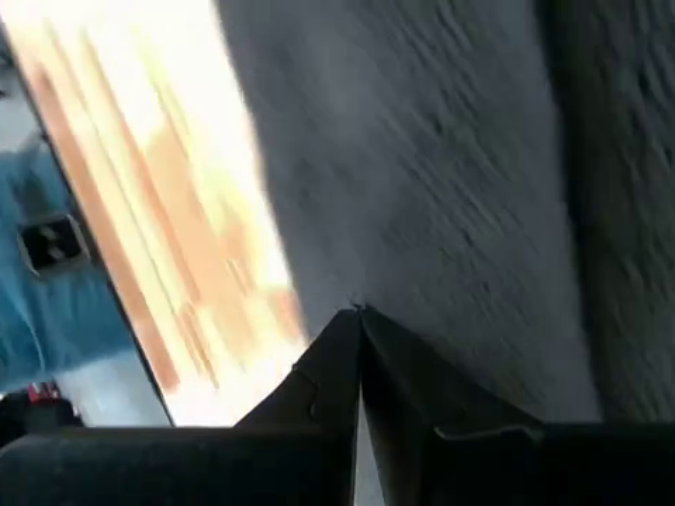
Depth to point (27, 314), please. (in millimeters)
About 868 millimeters from the camera.
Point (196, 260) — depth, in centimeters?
The depth is 27.3 centimeters.
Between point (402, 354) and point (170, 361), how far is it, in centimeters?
The distance is about 31.1 centimeters.
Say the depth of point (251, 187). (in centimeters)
The depth is 21.7 centimeters.
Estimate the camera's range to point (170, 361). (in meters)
Its depth is about 0.348 meters.
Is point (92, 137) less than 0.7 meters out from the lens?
Yes.
